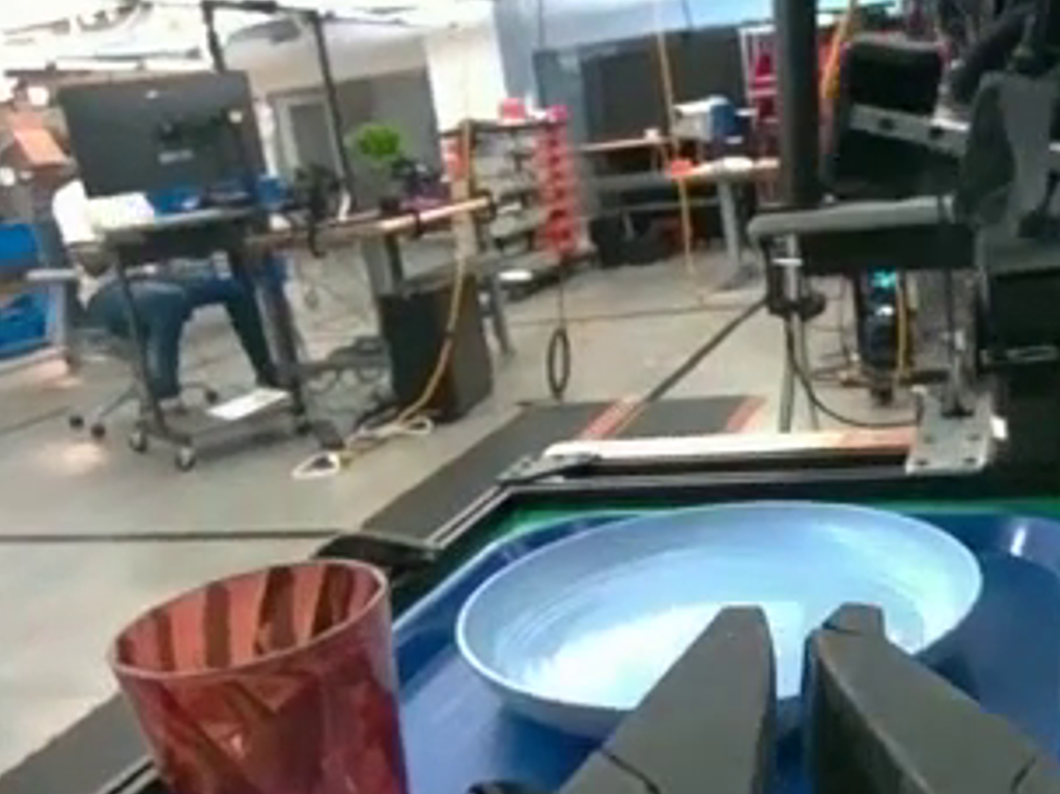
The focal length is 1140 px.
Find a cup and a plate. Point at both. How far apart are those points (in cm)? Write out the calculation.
Cup: pixel (257, 673), depth: about 34.6 cm
Plate: pixel (575, 627), depth: about 58.9 cm
Gap in the image plane: about 7.8 cm
Depth gap = 58.9 - 34.6 = 24.3 cm
Distance = sqrt(gap in the image plane^2 + depth gap^2) = sqrt(7.8^2 + 24.3^2) = 25.5 cm
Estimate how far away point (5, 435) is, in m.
5.18
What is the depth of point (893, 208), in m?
1.13
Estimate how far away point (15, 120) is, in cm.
517.4
